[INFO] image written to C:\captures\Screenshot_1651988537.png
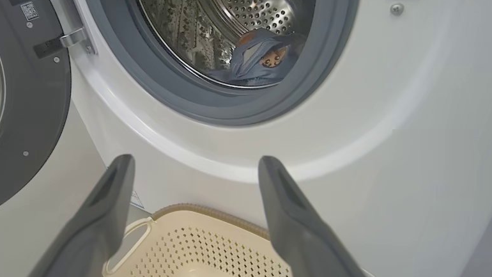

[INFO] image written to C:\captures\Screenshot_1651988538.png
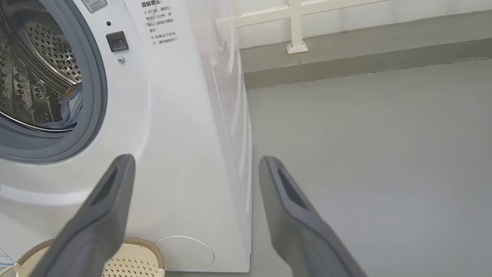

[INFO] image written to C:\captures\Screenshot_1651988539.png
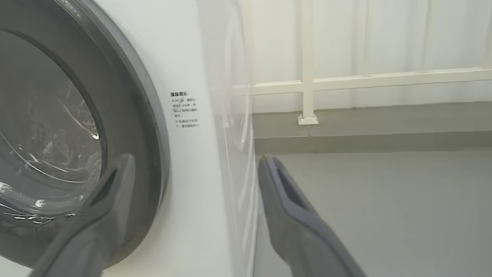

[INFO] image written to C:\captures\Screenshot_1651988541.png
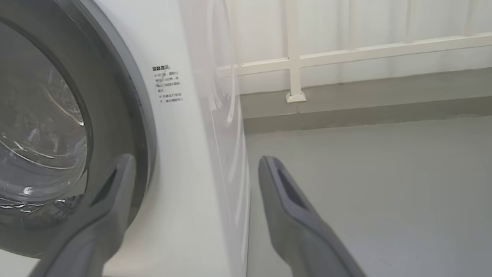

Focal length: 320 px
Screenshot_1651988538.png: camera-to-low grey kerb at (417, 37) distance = 117.7 cm
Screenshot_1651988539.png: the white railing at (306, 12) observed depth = 118.3 cm
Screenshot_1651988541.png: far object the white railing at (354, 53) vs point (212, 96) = the white railing at (354, 53)
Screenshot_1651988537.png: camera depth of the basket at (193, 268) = 57.1 cm
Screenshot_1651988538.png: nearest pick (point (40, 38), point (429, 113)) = point (40, 38)
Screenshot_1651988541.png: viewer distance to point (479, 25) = 122.3 cm
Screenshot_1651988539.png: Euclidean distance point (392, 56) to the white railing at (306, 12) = 35.9 cm
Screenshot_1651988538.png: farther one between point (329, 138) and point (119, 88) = point (329, 138)
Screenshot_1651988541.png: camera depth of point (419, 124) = 119.6 cm
